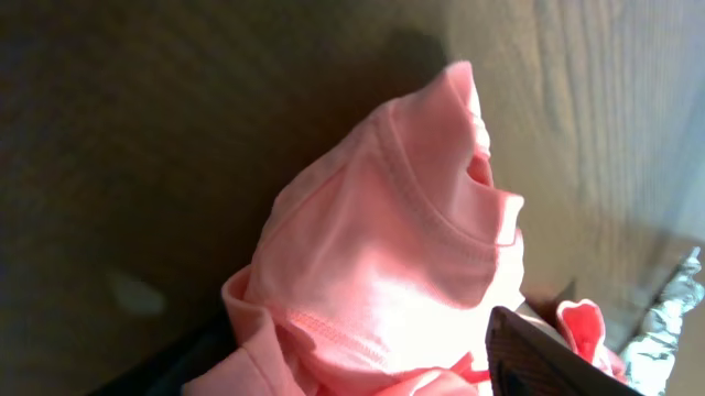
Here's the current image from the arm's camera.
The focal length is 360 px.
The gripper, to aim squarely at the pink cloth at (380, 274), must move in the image up.
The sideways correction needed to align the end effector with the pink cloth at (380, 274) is 0.3 inches to the right.
